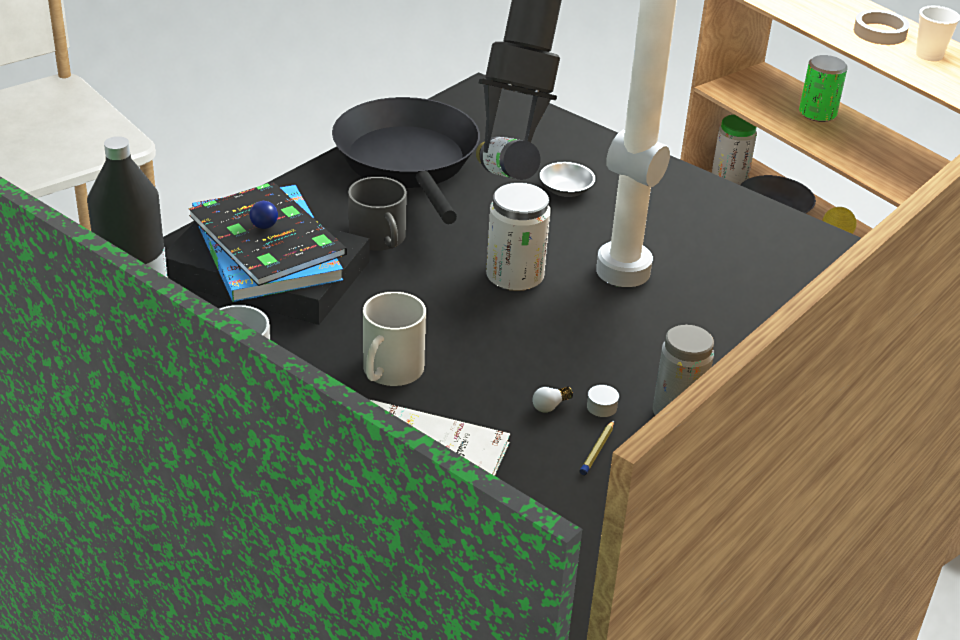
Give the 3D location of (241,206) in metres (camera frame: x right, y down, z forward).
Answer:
(-0.345, -0.164, 2.089)

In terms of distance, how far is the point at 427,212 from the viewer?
7.342 ft

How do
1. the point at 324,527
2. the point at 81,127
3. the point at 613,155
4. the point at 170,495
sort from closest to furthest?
the point at 324,527 → the point at 170,495 → the point at 613,155 → the point at 81,127

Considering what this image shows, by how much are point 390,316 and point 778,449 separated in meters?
0.667

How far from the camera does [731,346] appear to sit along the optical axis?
6.576 feet

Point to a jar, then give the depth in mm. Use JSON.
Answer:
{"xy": [682, 362], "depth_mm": 1796}

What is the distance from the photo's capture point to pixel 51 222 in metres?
1.410

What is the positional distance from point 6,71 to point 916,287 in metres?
3.294

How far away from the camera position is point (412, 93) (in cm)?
421.6

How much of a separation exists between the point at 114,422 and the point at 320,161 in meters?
0.918

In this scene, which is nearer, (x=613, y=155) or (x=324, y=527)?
(x=324, y=527)

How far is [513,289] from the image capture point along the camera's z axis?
2.076 metres

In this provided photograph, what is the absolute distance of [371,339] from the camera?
1.869 m

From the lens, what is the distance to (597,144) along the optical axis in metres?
2.429

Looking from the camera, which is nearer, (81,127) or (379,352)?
(379,352)

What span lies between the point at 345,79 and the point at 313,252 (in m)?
2.348

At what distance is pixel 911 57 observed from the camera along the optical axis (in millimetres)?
2546

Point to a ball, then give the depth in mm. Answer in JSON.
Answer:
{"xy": [263, 214], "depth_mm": 2019}

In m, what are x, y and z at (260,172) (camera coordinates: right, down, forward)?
(-0.582, -0.391, 3.830)
